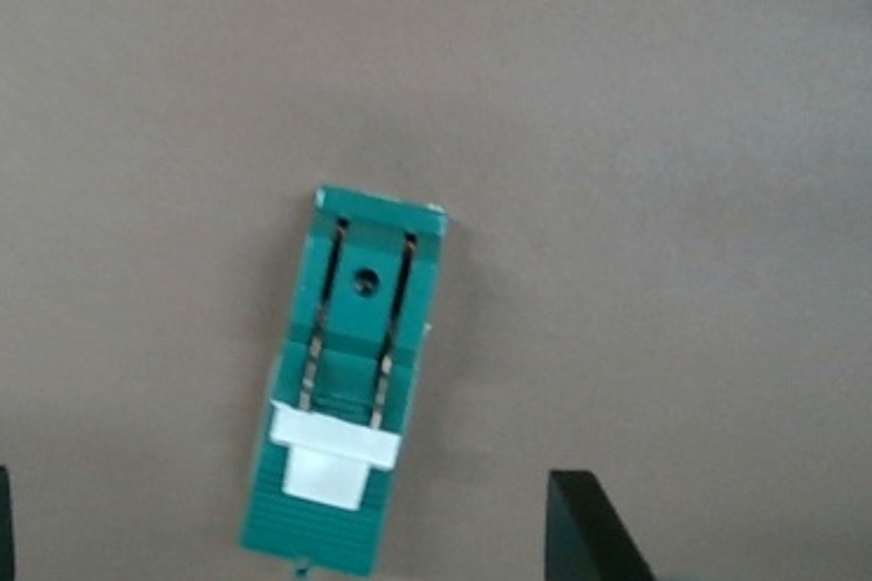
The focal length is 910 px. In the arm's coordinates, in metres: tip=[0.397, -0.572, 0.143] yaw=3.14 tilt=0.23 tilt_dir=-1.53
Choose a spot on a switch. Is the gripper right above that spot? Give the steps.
Switch: at (352, 392)
Spot straight below the gripper: (306, 437)
Error right in the image ≈ 0.014 m
Error up in the image ≈ 0.013 m
Image right, in the arm's axes = (cos(yaw), sin(yaw)) = (cos(3.14), sin(3.14)) = (-1.000, 0.002)
Image up, in the arm's axes = (-sin(yaw), cos(yaw)) = (-0.002, -1.000)
Move = error right × image right + error up × image up = 0.014 × (-1.000, 0.002) + 0.013 × (-0.002, -1.000) = (-0.014, -0.013) m
New position = tip + move = (0.397, -0.572) + (-0.014, -0.013) = (0.383, -0.585) m
Distance to move = √((-0.014)² + (-0.013)²) = 0.019 m
Lined up (within 0.02 m)? 0.019 < 0.02, so yes
